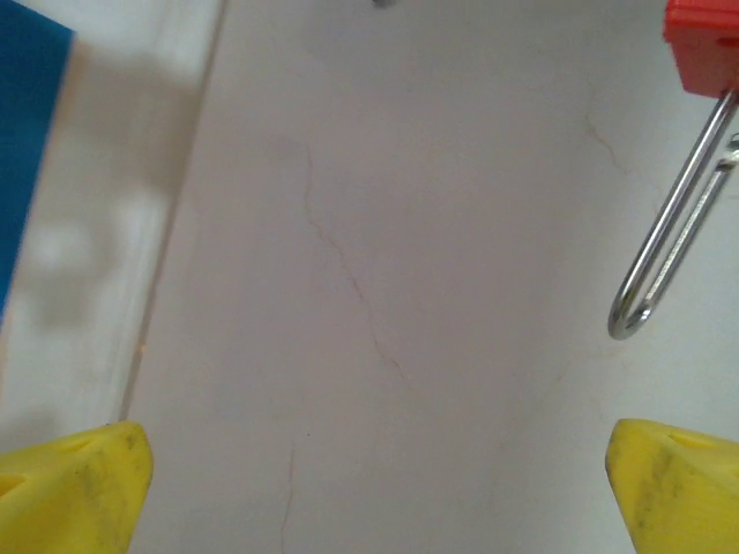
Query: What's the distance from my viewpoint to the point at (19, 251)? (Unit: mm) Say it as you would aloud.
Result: four hundred forty millimetres
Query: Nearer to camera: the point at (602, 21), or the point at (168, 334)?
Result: the point at (602, 21)
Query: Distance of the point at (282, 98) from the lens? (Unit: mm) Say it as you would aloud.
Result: four hundred ten millimetres
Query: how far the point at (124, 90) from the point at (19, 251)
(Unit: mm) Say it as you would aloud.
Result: one hundred ninety-six millimetres
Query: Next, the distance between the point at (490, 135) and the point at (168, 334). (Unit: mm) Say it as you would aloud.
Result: three hundred eighty-five millimetres
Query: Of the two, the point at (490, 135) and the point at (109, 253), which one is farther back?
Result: the point at (109, 253)
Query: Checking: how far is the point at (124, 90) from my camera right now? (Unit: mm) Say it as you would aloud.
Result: four hundred eighty-two millimetres
